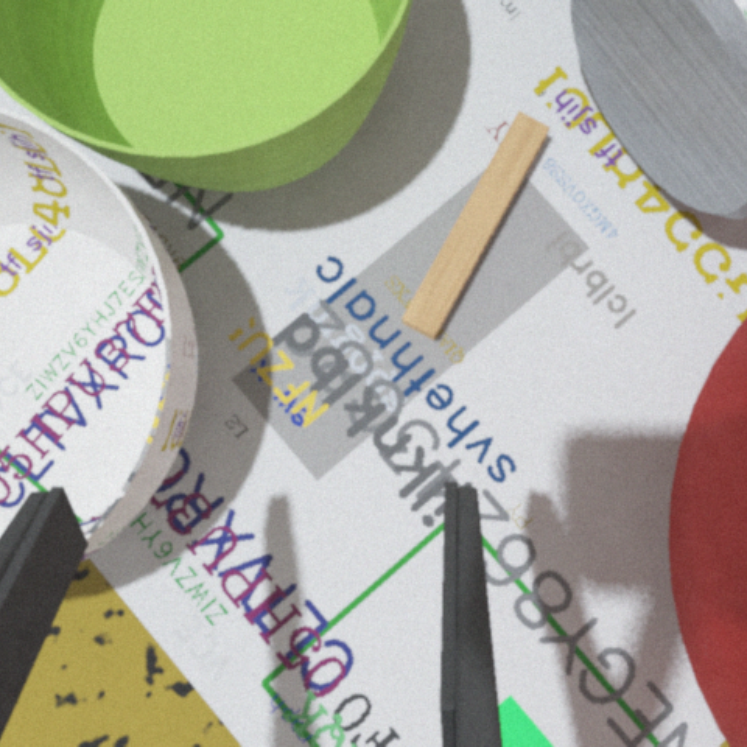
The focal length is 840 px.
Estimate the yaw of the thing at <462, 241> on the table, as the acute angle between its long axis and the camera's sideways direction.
61°
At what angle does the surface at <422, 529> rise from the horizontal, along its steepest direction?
0°
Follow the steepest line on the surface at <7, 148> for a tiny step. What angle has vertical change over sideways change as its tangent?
81°
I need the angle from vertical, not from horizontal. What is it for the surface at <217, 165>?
6°
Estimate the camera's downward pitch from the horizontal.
83°
